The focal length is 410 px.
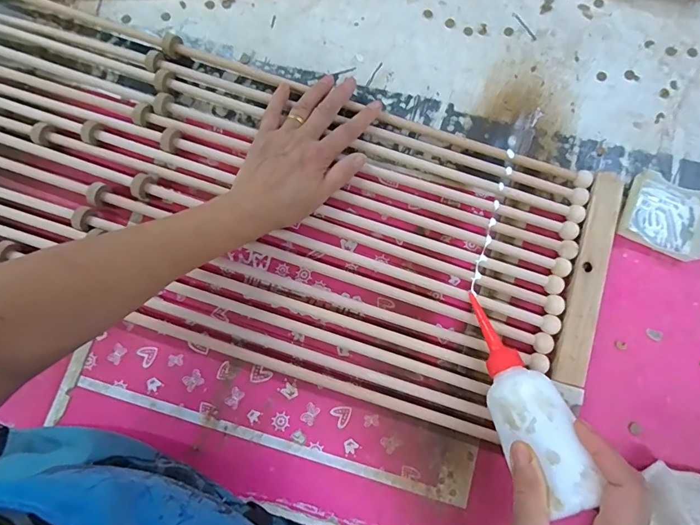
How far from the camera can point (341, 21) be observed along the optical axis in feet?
1.505

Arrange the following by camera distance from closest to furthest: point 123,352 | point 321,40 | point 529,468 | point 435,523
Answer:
1. point 529,468
2. point 435,523
3. point 123,352
4. point 321,40

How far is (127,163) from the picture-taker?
1.444 ft

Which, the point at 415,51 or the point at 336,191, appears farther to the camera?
the point at 415,51

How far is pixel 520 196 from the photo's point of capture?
0.408m

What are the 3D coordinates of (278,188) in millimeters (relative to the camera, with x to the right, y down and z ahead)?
(-67, -69, 379)

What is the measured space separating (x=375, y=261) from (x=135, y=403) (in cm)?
27.3

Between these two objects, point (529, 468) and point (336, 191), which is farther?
point (336, 191)

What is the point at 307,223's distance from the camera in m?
0.417

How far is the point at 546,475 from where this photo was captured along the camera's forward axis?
0.935 ft

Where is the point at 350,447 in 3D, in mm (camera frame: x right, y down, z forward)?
(1, 174, 389)

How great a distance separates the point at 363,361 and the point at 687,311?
32.3cm

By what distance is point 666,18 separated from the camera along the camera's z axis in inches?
17.30

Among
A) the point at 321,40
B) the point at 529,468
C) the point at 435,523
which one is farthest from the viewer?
the point at 321,40

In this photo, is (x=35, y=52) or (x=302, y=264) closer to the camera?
(x=302, y=264)

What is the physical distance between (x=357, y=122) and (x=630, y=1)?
350 mm

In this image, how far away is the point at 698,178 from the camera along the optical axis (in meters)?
0.411

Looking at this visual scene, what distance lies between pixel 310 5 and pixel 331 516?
1.766ft

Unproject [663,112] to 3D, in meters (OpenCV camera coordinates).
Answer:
(0.339, -0.162, 0.424)

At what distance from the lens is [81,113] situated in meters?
0.443

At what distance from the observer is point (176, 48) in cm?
44.2

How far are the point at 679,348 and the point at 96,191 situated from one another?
0.596m

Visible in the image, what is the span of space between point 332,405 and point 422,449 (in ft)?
0.306
